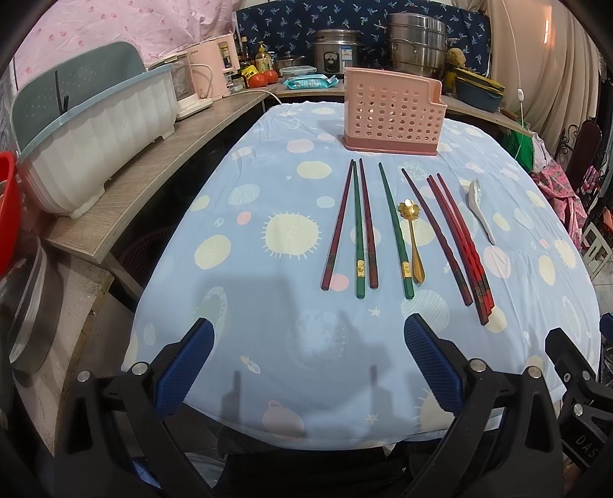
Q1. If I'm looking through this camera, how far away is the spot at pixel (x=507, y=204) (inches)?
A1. 11.0

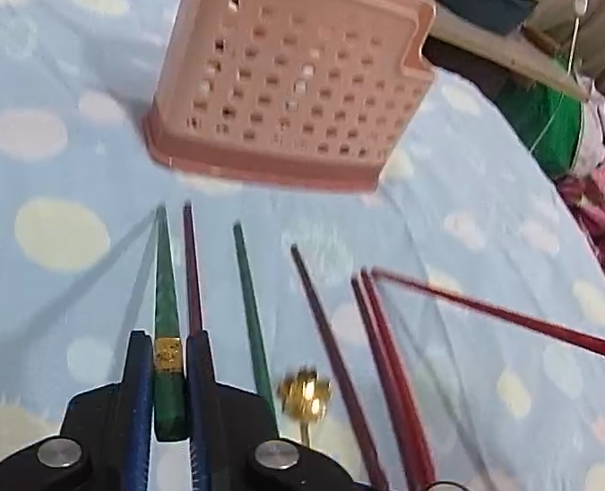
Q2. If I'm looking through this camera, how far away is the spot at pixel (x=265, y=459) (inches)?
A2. 3.0

